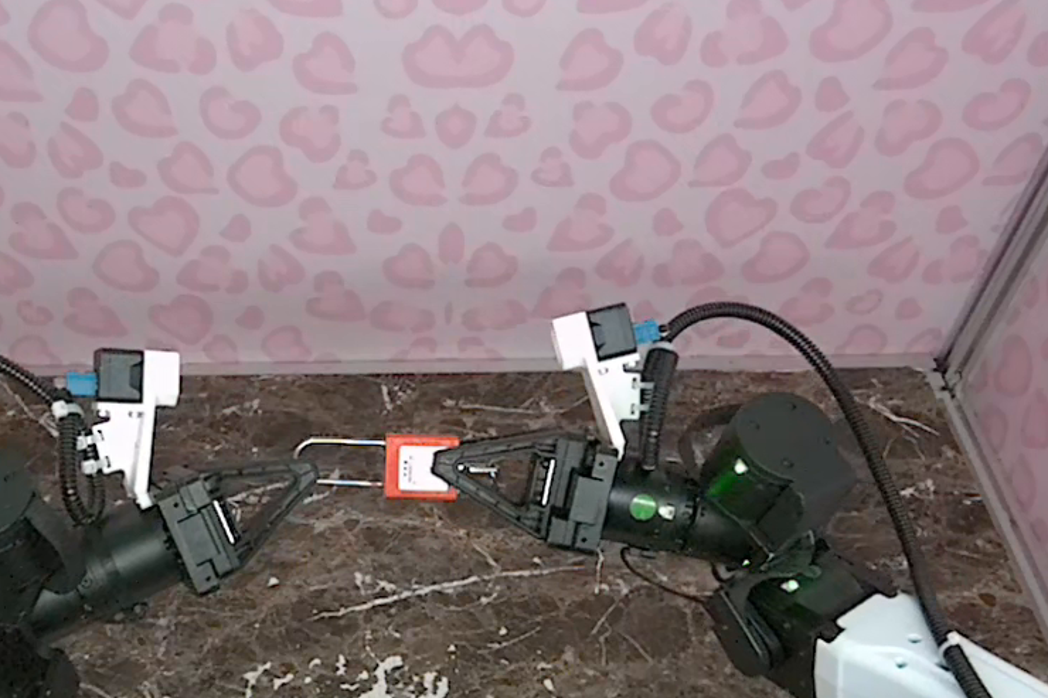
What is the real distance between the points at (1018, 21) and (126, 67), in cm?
81.4
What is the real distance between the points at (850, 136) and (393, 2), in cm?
47.2
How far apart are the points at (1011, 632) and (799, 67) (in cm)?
57.0
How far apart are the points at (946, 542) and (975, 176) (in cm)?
37.4
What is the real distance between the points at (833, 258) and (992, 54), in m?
0.246
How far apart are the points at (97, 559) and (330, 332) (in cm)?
68.0
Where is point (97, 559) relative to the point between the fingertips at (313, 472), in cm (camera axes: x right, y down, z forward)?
-11.6, 4.8, -6.4
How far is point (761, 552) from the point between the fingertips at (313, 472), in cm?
26.7
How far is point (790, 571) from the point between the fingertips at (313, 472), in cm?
28.7
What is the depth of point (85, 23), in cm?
95.9
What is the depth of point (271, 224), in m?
1.114
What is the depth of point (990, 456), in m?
1.201
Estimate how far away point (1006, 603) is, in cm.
102.9
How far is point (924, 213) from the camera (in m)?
1.114
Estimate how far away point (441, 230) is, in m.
1.127
